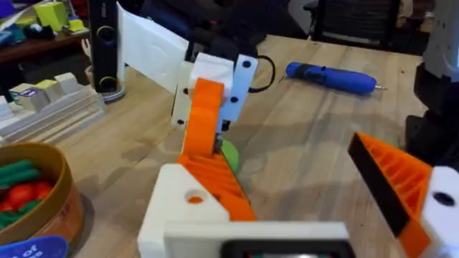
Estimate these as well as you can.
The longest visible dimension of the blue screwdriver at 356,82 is 233 millimeters.
